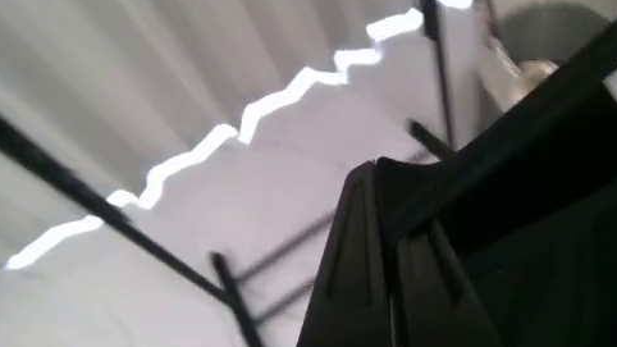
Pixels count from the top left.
Which one is farther, camera-wise: the spot at x=240, y=105 or the spot at x=492, y=88?
A. the spot at x=240, y=105 B. the spot at x=492, y=88
=> A. the spot at x=240, y=105
Which lies at the greater depth: the spot at x=163, y=31 or the spot at x=215, y=153?
A. the spot at x=163, y=31 B. the spot at x=215, y=153
=> B. the spot at x=215, y=153
What distance is there between the spot at x=492, y=88 and the spot at x=163, y=31?
A. 0.54 m B. 0.98 m C. 1.75 m
=> B. 0.98 m
How far does the spot at x=240, y=105 sit from the spot at x=197, y=206?
A. 0.21 m B. 0.06 m C. 0.11 m D. 0.41 m
=> D. 0.41 m
What's the camera depth reading for the spot at x=36, y=76?
A. 0.71 m B. 3.82 m C. 1.24 m D. 2.18 m
=> C. 1.24 m
Quick check: how far is the spot at x=232, y=90 from the spot at x=215, y=153?
A. 0.46 m B. 0.23 m
=> B. 0.23 m
How far does the camera sit from the spot at x=197, y=206?
A. 1.41 m B. 0.71 m
=> A. 1.41 m
For this image, is the spot at x=232, y=90 less than 1 m away from the camera?
A. Yes B. No
=> B. No
